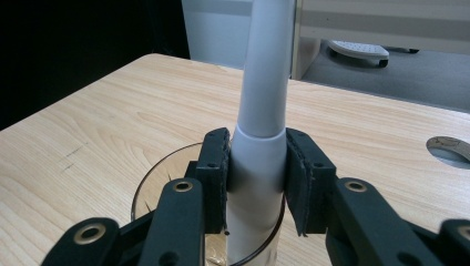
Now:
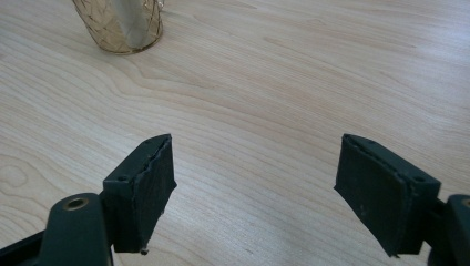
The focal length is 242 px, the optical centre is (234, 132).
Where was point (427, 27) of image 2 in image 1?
out of view
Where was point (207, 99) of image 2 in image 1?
out of view
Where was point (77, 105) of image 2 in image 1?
out of view
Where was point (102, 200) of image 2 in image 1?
on the gripper
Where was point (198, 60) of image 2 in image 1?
out of view
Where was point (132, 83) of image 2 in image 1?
out of view
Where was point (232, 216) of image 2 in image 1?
out of view
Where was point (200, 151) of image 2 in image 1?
out of view
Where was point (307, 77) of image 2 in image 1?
out of view
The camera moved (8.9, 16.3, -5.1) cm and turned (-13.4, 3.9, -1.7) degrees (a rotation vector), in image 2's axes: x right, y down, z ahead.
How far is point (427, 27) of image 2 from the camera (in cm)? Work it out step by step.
In image 1: out of view, so can't triangulate
Estimated depth: about 26.2 cm
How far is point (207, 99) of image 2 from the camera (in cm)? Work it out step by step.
In image 1: out of view, so can't triangulate
Estimated depth: about 20.2 cm
